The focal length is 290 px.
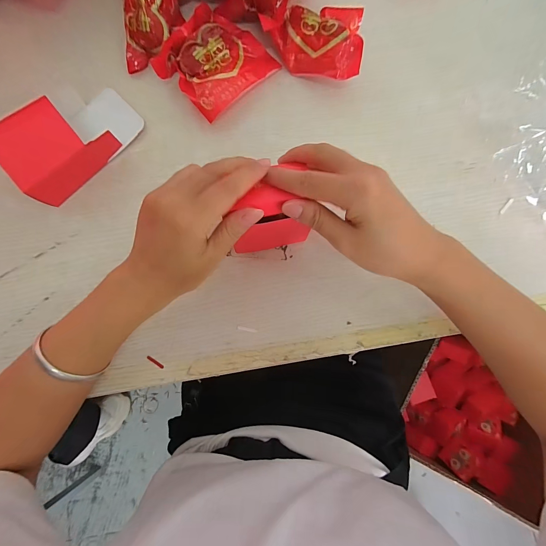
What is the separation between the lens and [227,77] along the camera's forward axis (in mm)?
299

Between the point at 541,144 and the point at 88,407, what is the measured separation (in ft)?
3.746

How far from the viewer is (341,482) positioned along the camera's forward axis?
23.3cm

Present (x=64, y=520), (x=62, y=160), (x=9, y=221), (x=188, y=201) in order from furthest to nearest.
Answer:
(x=64, y=520) → (x=9, y=221) → (x=62, y=160) → (x=188, y=201)

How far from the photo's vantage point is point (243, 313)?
0.924 feet

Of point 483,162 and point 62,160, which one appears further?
point 483,162

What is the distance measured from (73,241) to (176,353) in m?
0.159

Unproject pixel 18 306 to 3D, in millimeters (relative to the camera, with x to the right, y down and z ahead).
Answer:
(-256, 33, 281)

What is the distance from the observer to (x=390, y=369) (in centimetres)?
57.9

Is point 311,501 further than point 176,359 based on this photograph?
No

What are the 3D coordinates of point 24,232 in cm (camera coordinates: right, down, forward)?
(-25.7, -4.2, 29.0)

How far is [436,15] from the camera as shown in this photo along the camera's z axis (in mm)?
333

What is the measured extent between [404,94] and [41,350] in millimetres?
419

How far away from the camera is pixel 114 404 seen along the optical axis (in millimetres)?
931

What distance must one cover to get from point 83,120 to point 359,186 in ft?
0.980

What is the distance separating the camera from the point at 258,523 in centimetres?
19.5

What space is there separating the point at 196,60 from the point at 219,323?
27.0cm

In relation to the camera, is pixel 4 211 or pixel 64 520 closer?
pixel 4 211

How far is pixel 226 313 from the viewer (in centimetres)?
28.2

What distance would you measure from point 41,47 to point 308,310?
431 millimetres

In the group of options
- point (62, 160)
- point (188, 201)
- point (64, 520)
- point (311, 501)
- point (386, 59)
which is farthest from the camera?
point (64, 520)

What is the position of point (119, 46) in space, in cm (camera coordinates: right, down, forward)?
(-17.9, -26.3, 33.1)

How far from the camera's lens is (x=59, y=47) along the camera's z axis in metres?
0.327
